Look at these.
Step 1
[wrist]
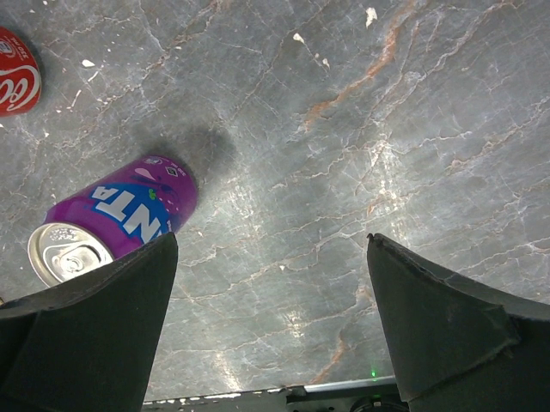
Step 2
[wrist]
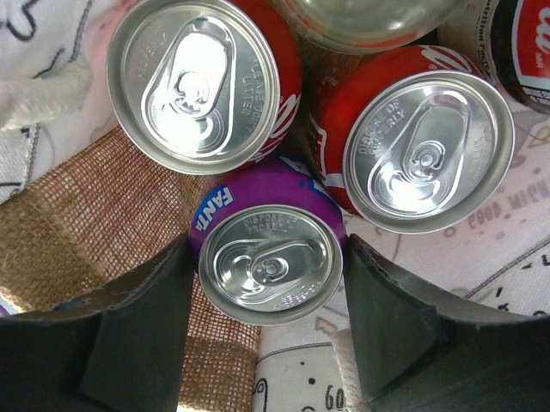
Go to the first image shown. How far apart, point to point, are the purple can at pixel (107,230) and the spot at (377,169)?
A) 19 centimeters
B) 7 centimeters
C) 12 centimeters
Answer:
A
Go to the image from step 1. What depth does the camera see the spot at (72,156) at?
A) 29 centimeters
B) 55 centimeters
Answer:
A
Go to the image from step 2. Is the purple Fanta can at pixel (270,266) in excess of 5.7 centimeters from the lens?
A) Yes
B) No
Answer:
A
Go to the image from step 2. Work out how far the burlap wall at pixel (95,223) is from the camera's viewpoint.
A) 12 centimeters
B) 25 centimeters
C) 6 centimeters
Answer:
A
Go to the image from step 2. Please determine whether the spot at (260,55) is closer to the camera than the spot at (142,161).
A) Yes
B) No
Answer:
A
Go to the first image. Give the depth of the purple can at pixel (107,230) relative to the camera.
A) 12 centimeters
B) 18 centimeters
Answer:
B
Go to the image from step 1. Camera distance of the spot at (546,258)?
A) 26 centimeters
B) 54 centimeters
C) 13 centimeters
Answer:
A
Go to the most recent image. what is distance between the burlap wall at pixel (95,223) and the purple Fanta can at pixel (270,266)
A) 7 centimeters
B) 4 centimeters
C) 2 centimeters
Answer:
A
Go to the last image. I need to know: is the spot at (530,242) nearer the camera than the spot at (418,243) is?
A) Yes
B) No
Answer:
A
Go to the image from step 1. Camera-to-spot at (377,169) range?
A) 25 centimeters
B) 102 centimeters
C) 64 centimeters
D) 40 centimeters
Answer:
A
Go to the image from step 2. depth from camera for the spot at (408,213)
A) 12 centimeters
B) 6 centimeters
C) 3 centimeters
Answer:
A
